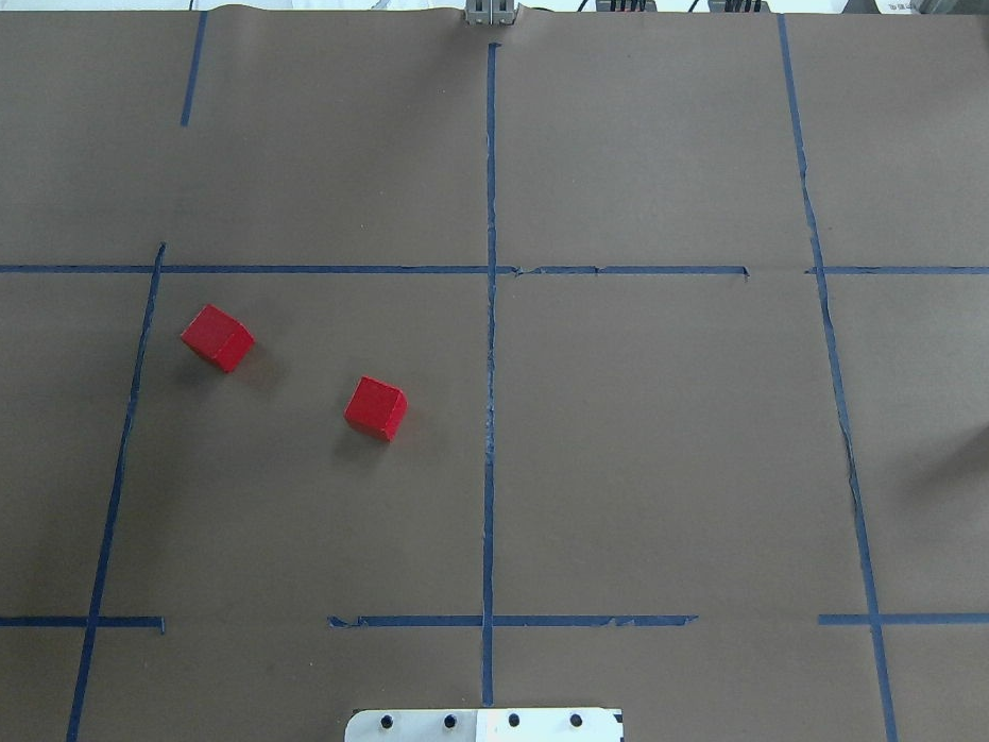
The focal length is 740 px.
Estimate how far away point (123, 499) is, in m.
0.79
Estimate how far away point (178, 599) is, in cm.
76.1
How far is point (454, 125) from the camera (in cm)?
97.2
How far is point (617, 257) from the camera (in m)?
0.90
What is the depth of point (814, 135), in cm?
97.5
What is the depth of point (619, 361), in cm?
85.7
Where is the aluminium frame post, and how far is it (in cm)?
(490, 1), 99.4 cm
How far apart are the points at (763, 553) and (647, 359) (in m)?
0.24
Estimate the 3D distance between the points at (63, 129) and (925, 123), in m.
1.13
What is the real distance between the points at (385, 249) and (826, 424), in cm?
55.2
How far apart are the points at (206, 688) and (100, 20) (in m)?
0.89
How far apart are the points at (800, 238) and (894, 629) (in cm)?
45.5
